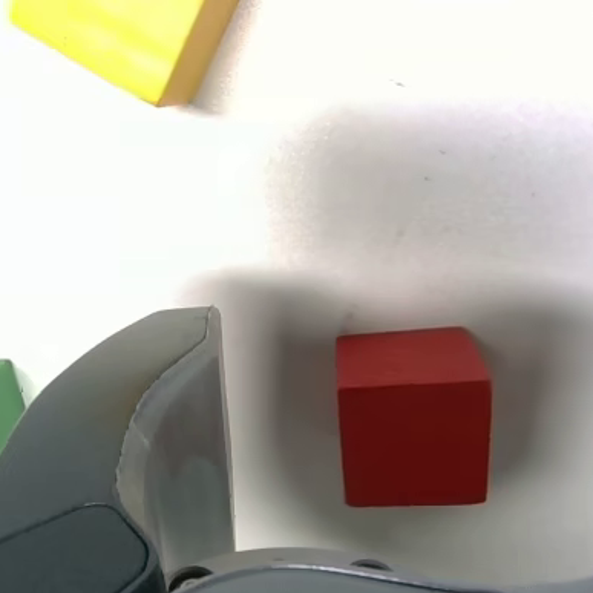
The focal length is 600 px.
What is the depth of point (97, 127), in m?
0.180
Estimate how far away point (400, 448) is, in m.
0.165
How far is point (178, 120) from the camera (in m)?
0.175
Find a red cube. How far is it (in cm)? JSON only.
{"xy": [412, 416], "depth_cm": 16.1}
